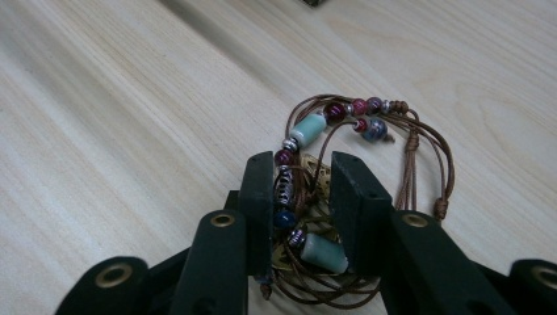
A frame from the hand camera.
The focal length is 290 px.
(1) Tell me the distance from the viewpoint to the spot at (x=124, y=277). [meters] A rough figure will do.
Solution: Around 0.05 m.
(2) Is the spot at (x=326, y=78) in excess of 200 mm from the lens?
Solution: nope
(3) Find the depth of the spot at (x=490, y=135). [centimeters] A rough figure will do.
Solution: Maybe 13 cm.
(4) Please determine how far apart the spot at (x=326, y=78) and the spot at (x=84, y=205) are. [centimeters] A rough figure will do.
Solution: Somewhere around 12 cm.
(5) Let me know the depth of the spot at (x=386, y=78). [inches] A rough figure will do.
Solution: 6 in.
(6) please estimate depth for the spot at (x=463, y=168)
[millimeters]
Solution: Maybe 127 mm.
